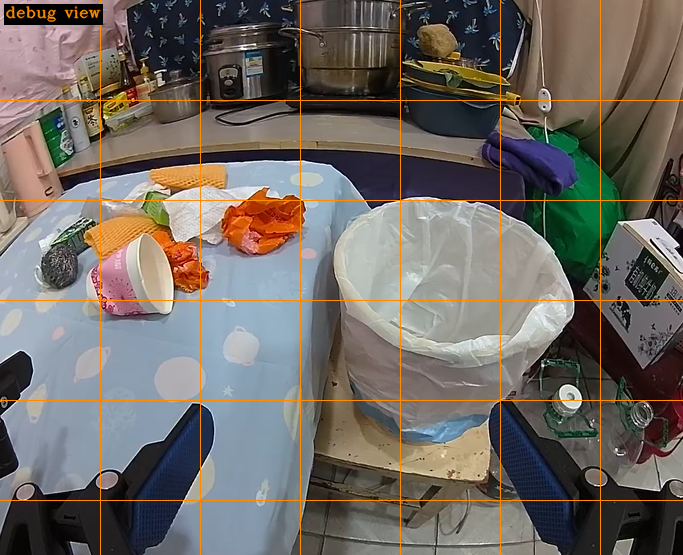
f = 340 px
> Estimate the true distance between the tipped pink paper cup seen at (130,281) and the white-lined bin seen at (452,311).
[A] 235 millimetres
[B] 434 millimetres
[B] 434 millimetres
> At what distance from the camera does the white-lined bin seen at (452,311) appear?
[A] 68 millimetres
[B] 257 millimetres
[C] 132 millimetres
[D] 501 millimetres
[D] 501 millimetres
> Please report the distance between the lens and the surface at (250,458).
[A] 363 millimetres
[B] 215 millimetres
[B] 215 millimetres
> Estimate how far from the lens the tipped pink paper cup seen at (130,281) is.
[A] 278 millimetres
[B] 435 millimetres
[A] 278 millimetres
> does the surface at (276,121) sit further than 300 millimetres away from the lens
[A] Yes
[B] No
[A] Yes
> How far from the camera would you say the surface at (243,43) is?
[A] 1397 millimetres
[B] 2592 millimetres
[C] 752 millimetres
[C] 752 millimetres
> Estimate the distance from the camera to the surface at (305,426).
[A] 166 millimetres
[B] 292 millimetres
[B] 292 millimetres
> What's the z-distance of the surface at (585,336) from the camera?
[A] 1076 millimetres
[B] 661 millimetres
[B] 661 millimetres
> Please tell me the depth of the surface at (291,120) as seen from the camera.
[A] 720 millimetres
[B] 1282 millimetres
[A] 720 millimetres
